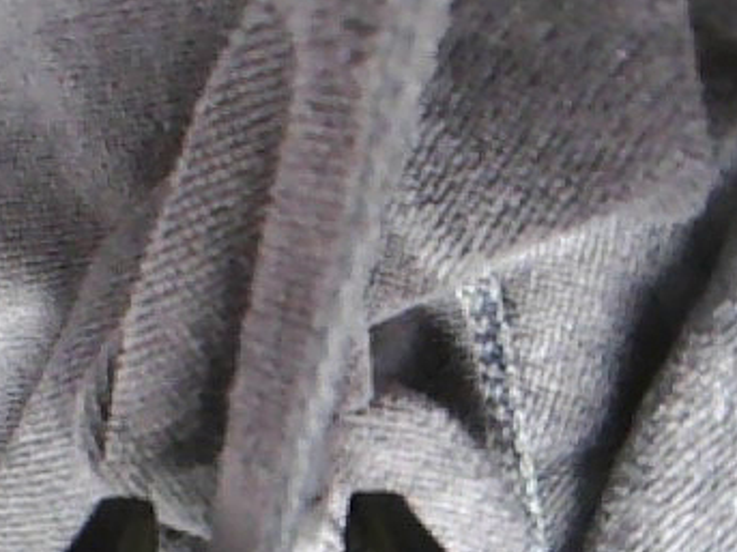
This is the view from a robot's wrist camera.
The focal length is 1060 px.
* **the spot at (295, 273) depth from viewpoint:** 9.7 cm
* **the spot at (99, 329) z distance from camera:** 14.4 cm
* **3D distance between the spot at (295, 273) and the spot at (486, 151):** 3.9 cm
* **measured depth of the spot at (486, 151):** 12.7 cm
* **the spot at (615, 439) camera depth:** 16.8 cm
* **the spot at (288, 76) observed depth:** 10.3 cm
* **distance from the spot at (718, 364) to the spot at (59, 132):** 10.0 cm
